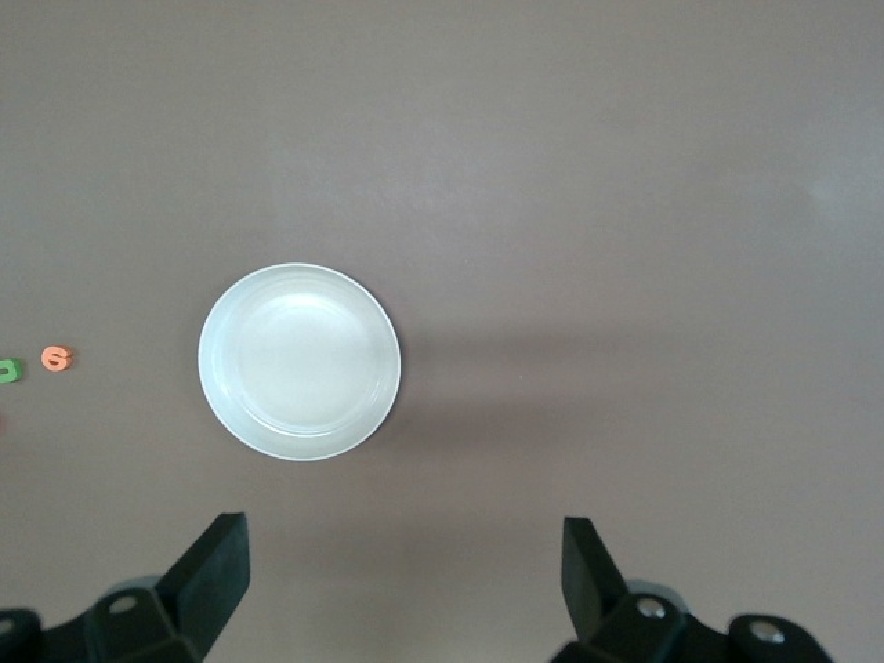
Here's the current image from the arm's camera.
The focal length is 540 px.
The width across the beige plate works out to 19.9 cm.
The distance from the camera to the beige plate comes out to 54.4 cm.
